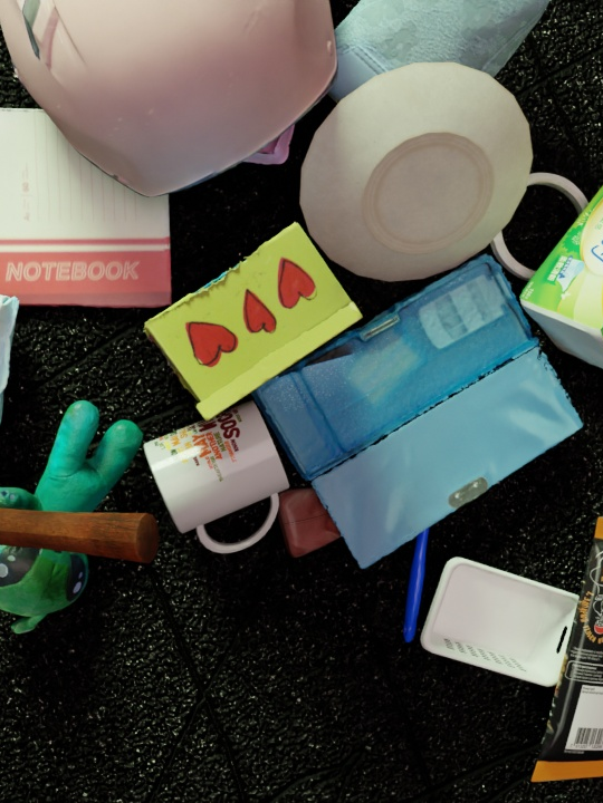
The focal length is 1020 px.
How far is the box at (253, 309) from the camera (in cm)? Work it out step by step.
Edge pixels: (175, 372), (330, 268)
Real size ≈ 13.2 cm
Size in pixels = sqrt((330 - 175)^2 + (372 - 268)^2) = 187 px
Distance = focal length * real size / size in pixels = 1020 * 13.2 / 187 = 72.0 cm
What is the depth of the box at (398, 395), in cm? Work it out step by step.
Edge pixels: (293, 468), (528, 319)
Real size ≈ 22.9 cm
Size in pixels = sqrt((528 - 293)^2 + (468 - 319)^2) = 278 px
Distance = focal length * real size / size in pixels = 1020 * 22.9 / 278 = 84.0 cm
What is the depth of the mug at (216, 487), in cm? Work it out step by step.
Edge pixels: (195, 423), (246, 549)
Real size ≈ 10.6 cm
Size in pixels = sqrt((246 - 195)^2 + (549 - 423)^2) = 136 px
Distance = focal length * real size / size in pixels = 1020 * 10.6 / 136 = 79.5 cm
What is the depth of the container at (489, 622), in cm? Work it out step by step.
Edge pixels: (431, 602), (567, 642)
Real size ≈ 12.0 cm
Size in pixels = sqrt((567 - 431)^2 + (642 - 602)^2) = 142 px
Distance = focal length * real size / size in pixels = 1020 * 12.0 / 142 = 86.2 cm
